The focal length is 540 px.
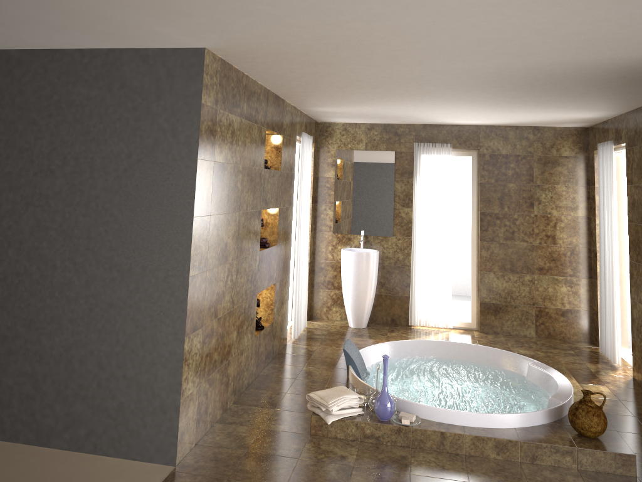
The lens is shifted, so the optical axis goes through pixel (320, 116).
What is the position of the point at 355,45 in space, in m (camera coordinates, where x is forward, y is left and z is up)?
(3.28, -0.21, 0.43)

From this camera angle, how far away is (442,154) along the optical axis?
22.4 ft

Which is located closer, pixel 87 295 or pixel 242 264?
pixel 87 295

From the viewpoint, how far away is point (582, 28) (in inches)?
109

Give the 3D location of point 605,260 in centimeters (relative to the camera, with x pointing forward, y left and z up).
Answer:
(573, -302, -153)

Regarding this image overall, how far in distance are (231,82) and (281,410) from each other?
2.44 metres

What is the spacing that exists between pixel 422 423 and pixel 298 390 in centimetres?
120

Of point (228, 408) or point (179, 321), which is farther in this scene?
point (228, 408)

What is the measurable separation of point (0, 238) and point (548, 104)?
4.59m

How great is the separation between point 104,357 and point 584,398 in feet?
10.1

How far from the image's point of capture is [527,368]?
15.4 feet

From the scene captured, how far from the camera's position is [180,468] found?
3.13m

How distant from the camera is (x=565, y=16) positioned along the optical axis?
8.49ft

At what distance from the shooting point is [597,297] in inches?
242

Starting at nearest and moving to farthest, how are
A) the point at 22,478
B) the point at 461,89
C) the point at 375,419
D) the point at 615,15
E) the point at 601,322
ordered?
the point at 615,15 → the point at 22,478 → the point at 375,419 → the point at 461,89 → the point at 601,322

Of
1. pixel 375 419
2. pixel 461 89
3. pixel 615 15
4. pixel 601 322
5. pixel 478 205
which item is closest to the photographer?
pixel 615 15

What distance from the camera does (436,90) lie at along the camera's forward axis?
4621mm

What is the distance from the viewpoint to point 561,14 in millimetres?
2572

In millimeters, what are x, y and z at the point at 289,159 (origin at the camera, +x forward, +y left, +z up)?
(5706, 327, -457)

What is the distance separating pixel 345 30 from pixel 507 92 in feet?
7.13

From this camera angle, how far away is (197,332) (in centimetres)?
343

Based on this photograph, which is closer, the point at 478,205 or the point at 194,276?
the point at 194,276

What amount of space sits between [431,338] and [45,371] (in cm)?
415
